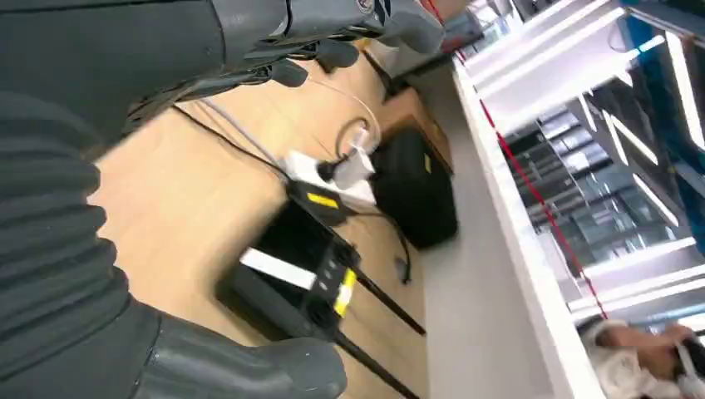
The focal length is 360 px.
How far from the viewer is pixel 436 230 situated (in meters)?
0.85
